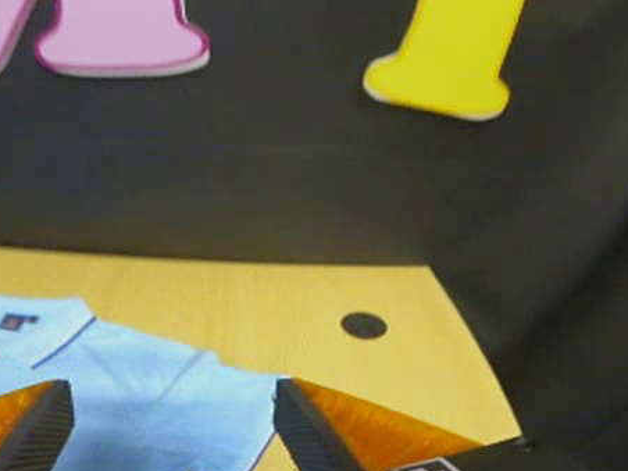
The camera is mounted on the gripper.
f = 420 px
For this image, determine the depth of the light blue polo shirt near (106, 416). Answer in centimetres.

31.3 cm

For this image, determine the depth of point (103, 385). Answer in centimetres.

34.2 cm

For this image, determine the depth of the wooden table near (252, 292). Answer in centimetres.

53.0 cm

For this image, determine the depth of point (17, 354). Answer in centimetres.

33.0 cm

